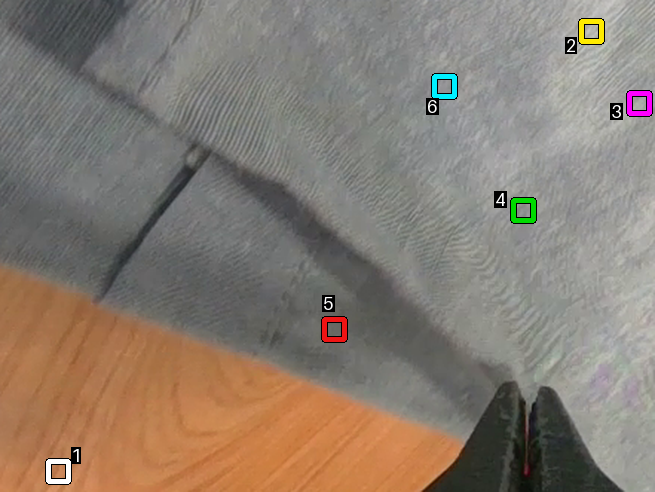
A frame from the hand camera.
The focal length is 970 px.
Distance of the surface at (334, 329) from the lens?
16.6 cm
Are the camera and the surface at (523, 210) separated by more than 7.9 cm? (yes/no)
Yes
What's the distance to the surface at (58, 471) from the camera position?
16.1 cm
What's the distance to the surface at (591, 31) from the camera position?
14.8 cm
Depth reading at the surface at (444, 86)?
14.3 cm
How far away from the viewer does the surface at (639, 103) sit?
16.0 cm
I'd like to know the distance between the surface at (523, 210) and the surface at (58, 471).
8.5 cm
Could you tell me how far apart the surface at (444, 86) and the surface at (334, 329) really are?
4.7 cm
